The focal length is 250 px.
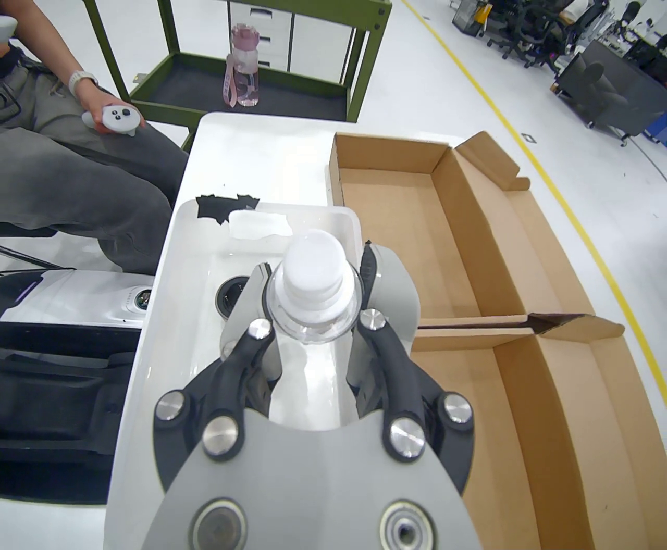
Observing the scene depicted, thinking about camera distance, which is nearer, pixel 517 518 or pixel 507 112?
pixel 517 518

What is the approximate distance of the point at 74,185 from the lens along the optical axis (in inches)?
16.67

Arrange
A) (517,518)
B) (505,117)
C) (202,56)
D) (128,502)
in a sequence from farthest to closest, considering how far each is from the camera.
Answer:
(505,117) → (202,56) → (517,518) → (128,502)

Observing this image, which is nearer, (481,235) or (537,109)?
(481,235)

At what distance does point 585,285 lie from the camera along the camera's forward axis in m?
1.241

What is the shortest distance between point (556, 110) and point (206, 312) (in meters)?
3.717

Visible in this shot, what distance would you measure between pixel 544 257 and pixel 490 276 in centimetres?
21.7

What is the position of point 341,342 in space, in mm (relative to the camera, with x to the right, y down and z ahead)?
(20, 97, 308)

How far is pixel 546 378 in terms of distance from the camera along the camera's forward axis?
261 mm

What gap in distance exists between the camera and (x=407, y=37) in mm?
2566

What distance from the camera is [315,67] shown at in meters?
1.620

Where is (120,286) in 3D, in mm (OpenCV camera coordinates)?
(-453, 48, 539)

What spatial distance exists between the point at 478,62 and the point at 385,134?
3310 mm

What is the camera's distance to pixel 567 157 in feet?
6.232

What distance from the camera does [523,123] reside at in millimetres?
2034

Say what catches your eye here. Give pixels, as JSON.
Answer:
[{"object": "clear tray", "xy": [183, 240]}]

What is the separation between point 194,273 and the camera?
1.076 ft

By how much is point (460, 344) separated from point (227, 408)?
311 millimetres
